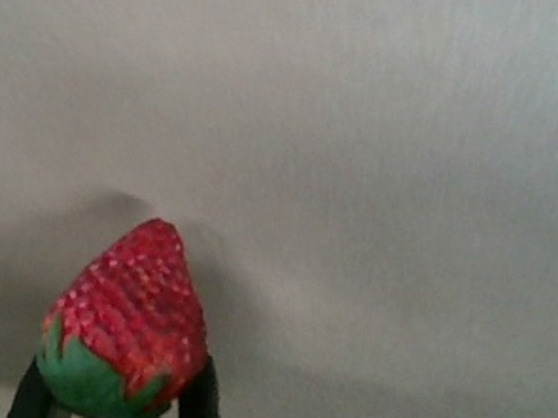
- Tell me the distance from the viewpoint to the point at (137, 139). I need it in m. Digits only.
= 0.151
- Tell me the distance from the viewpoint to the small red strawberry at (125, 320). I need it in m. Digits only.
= 0.128
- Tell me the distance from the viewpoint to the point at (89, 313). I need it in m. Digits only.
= 0.128
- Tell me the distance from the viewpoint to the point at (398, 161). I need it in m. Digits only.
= 0.159
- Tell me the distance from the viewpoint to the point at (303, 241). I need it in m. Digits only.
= 0.163
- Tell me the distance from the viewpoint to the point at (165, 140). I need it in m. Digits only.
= 0.152
